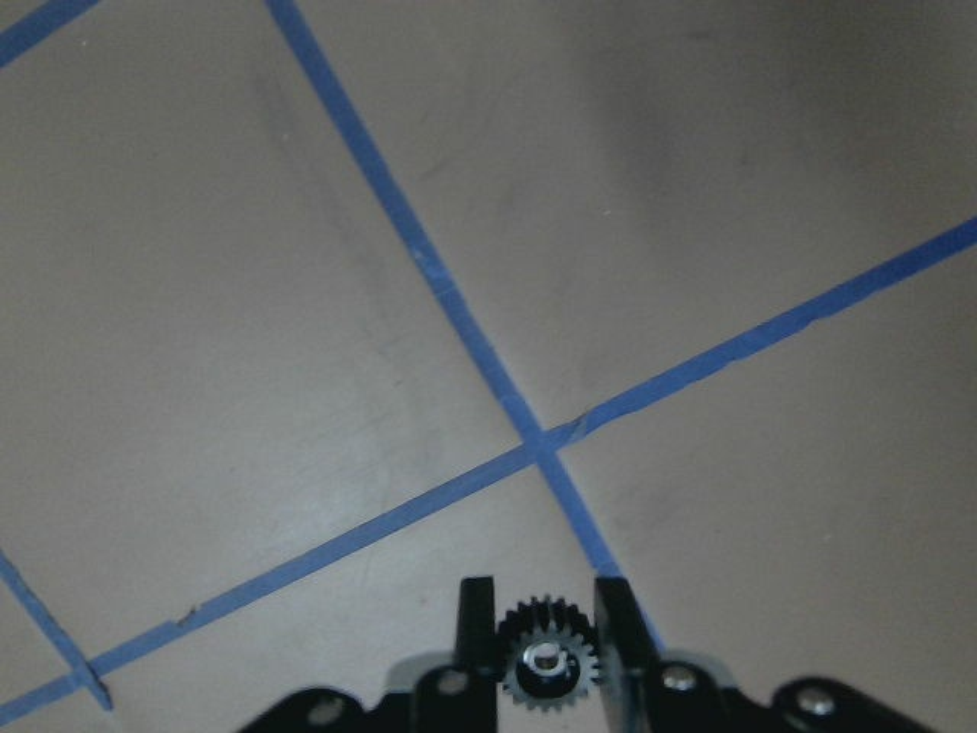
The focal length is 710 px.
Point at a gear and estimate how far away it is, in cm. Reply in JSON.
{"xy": [547, 640], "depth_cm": 13.4}
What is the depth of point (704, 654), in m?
0.327
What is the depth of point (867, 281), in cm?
28.2
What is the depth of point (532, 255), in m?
0.283
